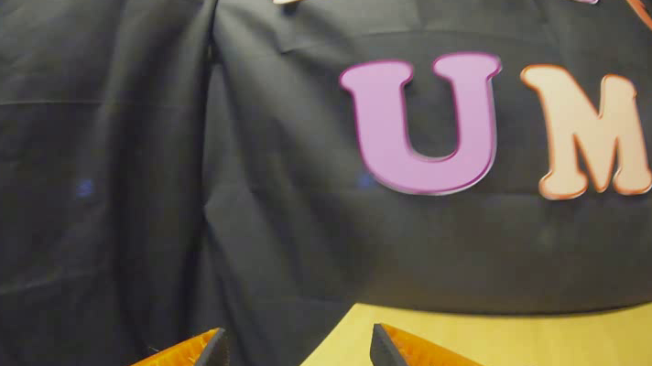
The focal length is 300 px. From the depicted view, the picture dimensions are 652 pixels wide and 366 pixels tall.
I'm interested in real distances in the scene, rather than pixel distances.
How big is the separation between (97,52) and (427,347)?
0.763 meters

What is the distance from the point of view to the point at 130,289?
0.531m

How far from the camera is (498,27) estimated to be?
0.432 metres

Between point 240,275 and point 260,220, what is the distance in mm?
184

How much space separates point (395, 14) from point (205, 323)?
0.983 meters

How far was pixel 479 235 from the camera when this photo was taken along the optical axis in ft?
1.749

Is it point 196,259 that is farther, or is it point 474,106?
point 196,259

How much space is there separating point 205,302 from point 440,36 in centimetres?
91.6

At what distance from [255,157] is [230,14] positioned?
0.472 meters

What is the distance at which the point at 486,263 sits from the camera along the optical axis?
1.745 feet

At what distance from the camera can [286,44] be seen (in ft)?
2.034

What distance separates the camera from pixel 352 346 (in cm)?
50.0

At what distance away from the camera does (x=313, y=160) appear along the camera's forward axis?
2.070 feet

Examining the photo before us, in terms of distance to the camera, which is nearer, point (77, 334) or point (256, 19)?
point (77, 334)

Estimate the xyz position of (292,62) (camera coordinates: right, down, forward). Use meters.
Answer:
(-0.069, -0.313, 0.615)

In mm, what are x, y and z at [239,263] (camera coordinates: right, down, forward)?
(-224, 237, 714)

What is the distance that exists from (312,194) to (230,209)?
0.223m

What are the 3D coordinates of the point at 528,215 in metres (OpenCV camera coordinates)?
(0.410, 0.062, 0.484)

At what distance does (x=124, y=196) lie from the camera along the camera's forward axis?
1.753 ft

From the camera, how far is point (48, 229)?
14.92 inches
